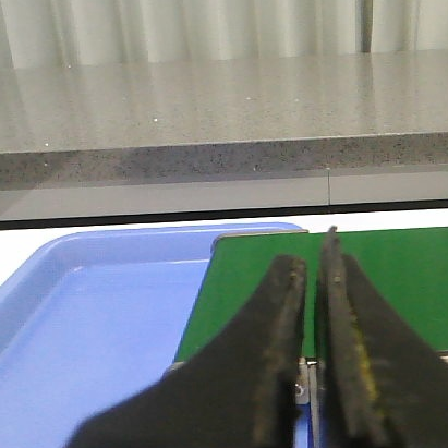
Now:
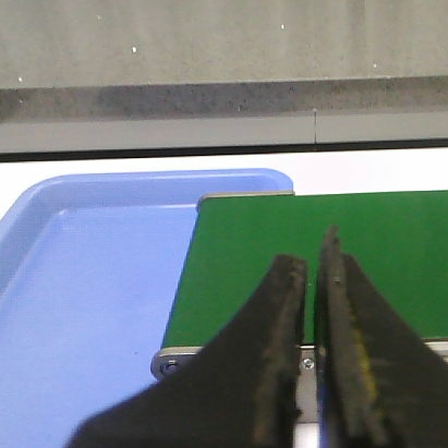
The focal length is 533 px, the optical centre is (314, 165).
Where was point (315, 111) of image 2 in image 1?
[328, 170]
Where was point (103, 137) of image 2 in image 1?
[120, 201]
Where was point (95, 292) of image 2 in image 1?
[104, 340]
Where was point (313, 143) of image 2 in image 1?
[326, 205]
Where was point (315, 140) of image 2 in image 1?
[329, 201]
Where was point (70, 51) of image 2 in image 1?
[95, 124]
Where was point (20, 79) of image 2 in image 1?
[46, 144]
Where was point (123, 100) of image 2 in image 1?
[143, 162]
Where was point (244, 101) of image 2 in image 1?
[259, 161]
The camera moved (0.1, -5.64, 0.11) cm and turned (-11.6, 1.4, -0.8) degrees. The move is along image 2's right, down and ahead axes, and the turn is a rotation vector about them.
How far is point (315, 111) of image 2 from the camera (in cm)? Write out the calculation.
Same point in image 1: (328, 170)
Lens distortion: small
With the camera's turn undone = (328, 170) rotated by (11.6, -1.4, 0.8) degrees = (316, 61)
Shift in y = 61 - 111 = -50 px
Pixels from centre = 61 - 165 = -104 px
Depth = (focal length * move down - pixels from centre * move ahead) / shift = (533 * (-5.64) - (-104) * 0.11) / (-50) = (-3006.12 - (-11.44)) / (-50) = -2994.68 / (-50) = 59.9 cm
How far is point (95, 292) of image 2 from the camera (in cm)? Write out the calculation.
Same point in image 1: (104, 340)
Lens distortion: small
With the camera's turn undone = (104, 340) rotated by (11.6, -1.4, 0.8) degrees = (97, 225)
Shift in y = 225 - 292 = -67 px
Pixels from centre = 225 - 165 = 60 px
Depth = (focal length * move down - pixels from centre * move ahead) / shift = (533 * (-5.64) - 60 * 0.11) / (-67) = (-3006.12 - 6.6) / (-67) = -3012.72 / (-67) = 45.0 cm
